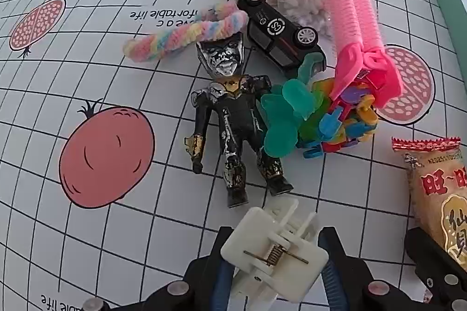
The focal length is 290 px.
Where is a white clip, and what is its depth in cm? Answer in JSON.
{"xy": [274, 250], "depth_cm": 10.0}
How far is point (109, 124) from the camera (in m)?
0.156
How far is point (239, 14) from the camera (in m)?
0.135
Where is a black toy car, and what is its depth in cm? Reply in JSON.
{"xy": [284, 41], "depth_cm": 14.8}
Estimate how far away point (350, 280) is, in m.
0.082
